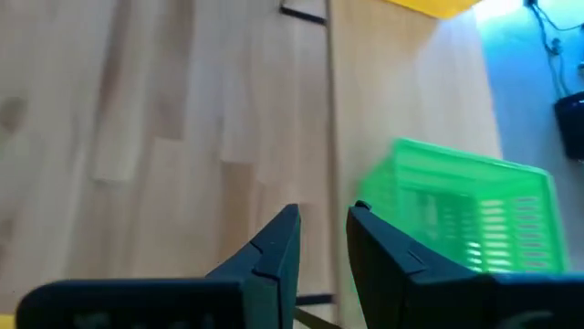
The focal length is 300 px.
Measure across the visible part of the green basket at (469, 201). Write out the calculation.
Actual span: about 16.0 cm
Opposite edges: (360, 186), (560, 231)
Span in the image = sqrt((560 - 360)^2 + (231 - 186)^2) = 205 px
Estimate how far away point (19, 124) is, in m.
0.276
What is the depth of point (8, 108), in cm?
27.6
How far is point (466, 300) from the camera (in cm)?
4.4
